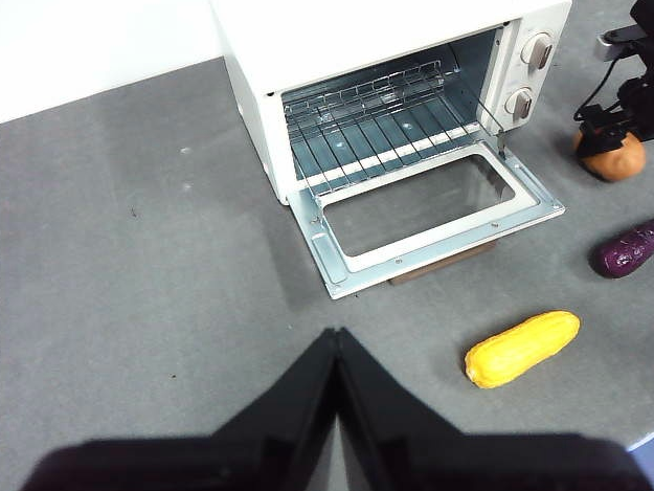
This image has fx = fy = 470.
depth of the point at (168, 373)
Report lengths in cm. That's 51.6 cm.
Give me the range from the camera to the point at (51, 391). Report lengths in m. The camera is 0.513 m from the point at (51, 391).
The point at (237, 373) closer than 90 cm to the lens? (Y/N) Y.
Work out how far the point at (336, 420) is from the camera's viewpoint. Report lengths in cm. About 12.1 cm.
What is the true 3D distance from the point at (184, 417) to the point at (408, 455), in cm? Roughly 48.6 cm in a straight line.
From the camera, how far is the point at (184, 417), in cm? 48.9 cm from the camera.
